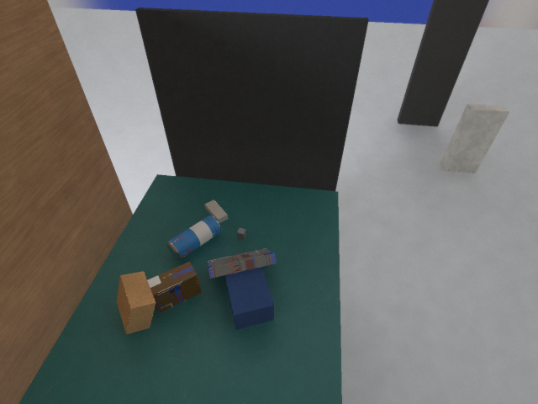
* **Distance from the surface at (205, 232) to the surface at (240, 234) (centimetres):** 8.9 centimetres
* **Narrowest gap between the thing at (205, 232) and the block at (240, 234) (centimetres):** 4.3 centimetres
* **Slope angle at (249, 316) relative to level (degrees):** 90 deg
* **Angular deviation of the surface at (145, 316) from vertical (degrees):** 0 deg
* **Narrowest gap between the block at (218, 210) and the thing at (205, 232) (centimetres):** 1.7 centimetres
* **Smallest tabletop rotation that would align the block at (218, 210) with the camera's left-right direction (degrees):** 54 deg
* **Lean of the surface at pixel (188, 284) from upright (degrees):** 1 deg
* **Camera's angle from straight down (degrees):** 46 deg
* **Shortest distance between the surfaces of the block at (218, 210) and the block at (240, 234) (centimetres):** 6.6 centimetres
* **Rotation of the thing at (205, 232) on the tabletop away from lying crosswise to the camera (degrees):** 45 deg
